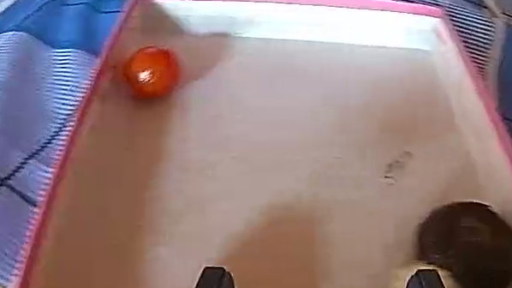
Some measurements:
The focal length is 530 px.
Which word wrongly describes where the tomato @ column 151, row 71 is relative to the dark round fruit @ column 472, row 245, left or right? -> right
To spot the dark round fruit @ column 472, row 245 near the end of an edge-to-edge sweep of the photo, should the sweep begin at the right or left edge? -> left
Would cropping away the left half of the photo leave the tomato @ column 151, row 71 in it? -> no
